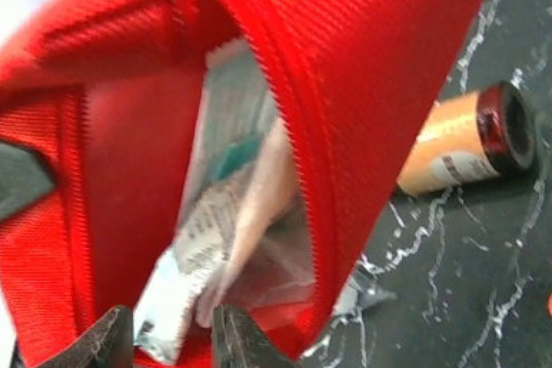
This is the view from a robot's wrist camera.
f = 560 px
> How far must the jaws travel forward to reach the level of the brown bottle at (459, 139)? (Unit: mm) Roughly is fine. Write numbers in words.
One hundred thirty-one millimetres.
> How far do I need to slide sideways to line up with the brown bottle at (459, 139)? (Unit: mm) Roughly is fine. Write numbers in words.
Right: one hundred thirty-five millimetres.
